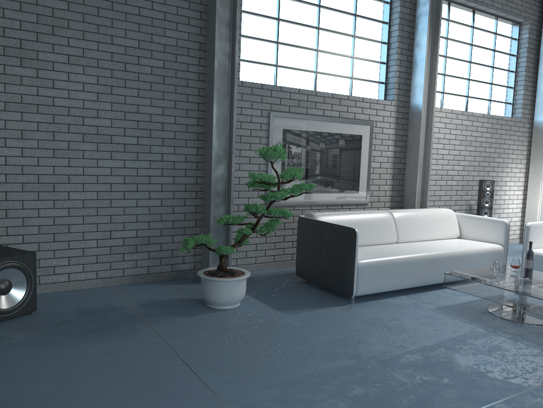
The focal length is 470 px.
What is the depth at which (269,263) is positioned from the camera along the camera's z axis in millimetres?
5217

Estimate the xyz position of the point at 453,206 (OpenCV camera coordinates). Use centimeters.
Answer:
(261, 4, 677)

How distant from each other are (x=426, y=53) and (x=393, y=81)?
494 mm

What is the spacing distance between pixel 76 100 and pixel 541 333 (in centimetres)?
416

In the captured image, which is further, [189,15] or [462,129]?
[462,129]

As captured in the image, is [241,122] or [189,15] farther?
[241,122]

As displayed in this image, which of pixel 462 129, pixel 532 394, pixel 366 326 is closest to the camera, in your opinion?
pixel 532 394

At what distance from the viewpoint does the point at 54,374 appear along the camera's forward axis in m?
2.58

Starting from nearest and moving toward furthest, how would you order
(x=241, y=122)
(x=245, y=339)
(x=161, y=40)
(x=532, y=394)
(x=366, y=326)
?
(x=532, y=394)
(x=245, y=339)
(x=366, y=326)
(x=161, y=40)
(x=241, y=122)

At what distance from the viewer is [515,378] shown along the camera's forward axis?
2755mm

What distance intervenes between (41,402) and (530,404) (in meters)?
2.48

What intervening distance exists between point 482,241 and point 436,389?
3.24 m

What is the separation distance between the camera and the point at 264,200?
372 centimetres

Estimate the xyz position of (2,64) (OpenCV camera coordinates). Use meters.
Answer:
(-2.12, -1.10, 3.71)

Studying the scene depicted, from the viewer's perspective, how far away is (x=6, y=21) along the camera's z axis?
3.70 metres

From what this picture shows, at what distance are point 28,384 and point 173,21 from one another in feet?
10.8

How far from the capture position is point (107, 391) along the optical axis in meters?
2.42

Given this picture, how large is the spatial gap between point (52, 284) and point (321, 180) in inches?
118

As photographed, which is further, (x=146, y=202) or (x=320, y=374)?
(x=146, y=202)

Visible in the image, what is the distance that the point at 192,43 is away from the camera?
451cm

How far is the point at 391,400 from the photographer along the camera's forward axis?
2.44m

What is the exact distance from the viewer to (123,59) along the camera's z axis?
4186mm

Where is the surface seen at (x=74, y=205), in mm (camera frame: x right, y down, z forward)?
(-1717, 12, 4100)
